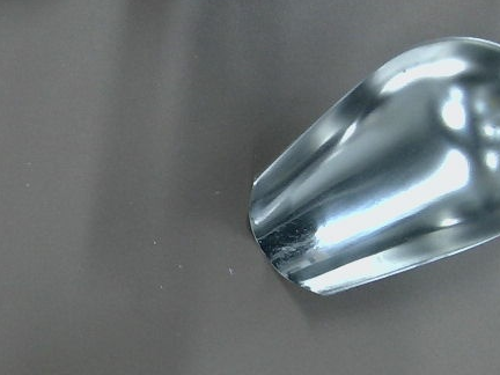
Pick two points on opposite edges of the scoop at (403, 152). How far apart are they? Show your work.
Real size: about 10.2 cm
Endpoints: (376, 71), (439, 259)
Apparent size = sqrt((439 - 376)^2 + (259 - 71)^2) = 198 px
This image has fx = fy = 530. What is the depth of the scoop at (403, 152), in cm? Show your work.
Distance from the camera = focal length * real size / apparent size = 530 * 10.2 / 198 = 27.3 cm
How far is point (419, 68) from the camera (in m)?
0.273
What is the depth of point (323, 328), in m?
0.287
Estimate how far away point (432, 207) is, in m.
0.270
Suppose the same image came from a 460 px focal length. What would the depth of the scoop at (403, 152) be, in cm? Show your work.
Distance from the camera = focal length * real size / apparent size = 460 * 10.2 / 198 = 23.7 cm
